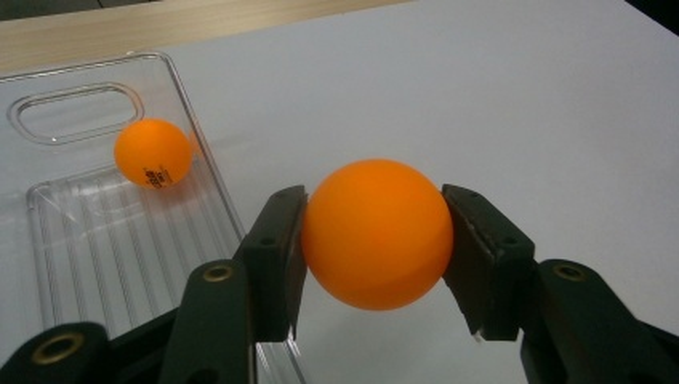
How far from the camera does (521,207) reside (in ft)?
0.838

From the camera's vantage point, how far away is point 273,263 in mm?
72

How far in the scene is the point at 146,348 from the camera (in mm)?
63

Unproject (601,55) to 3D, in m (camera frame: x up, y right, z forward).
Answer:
(0.154, 0.294, 0.387)

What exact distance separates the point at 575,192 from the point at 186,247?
28.5cm

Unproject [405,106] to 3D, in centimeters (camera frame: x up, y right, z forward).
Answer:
(7.2, 5.6, 29.2)

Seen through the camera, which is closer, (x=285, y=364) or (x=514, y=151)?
(x=285, y=364)

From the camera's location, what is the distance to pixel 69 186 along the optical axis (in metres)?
0.207

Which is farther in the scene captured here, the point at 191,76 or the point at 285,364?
the point at 191,76

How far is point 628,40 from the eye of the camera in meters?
0.413

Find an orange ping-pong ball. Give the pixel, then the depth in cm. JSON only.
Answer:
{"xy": [377, 232], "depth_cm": 6.8}

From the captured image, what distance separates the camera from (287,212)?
8.8 cm

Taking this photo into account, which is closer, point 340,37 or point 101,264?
point 101,264

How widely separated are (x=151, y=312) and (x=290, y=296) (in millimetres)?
139

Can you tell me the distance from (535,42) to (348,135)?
26.8 cm

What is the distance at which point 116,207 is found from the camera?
0.206 metres

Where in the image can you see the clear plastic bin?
(120, 232)

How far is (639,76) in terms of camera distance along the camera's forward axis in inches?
14.84

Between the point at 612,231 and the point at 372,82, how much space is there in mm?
220
